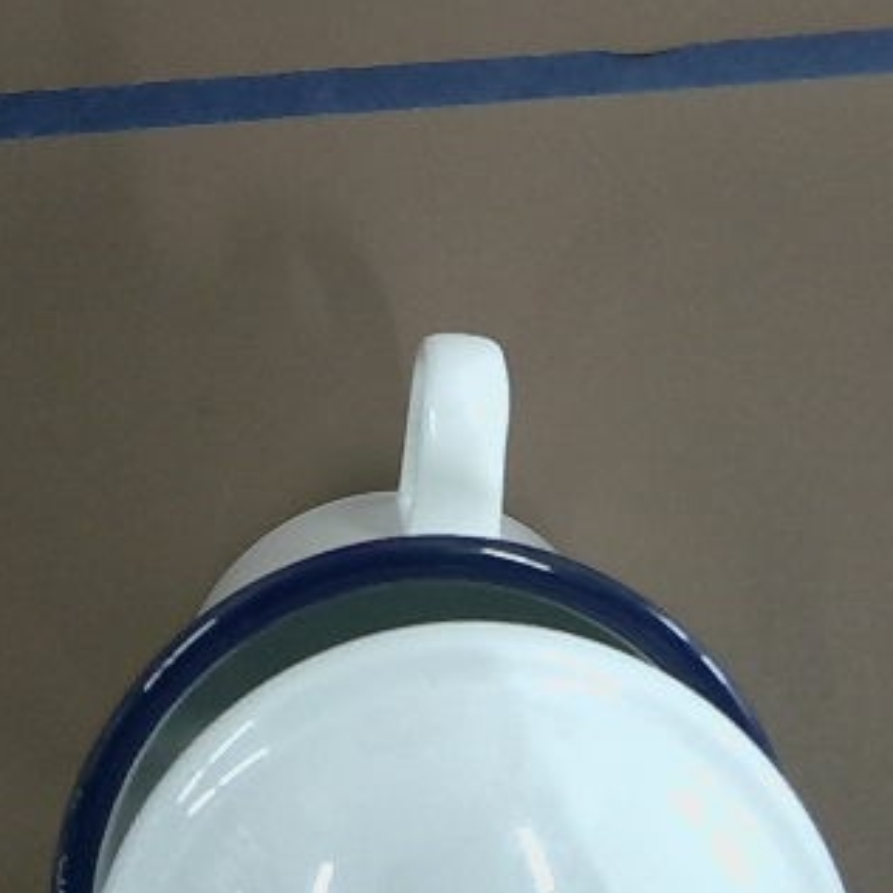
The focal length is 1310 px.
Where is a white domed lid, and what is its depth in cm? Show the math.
Location: (462, 812)
Edge pixels: (139, 816), (806, 816)
Span in pixels = 806 - 139 = 667 px
Actual span ~ 8.1 cm
Depth = focal length * actual span / span in pixels = 1310 * 8.1 / 667 = 15.9 cm
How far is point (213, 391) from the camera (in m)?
0.283
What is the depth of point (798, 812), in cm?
16.3
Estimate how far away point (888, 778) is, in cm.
29.0
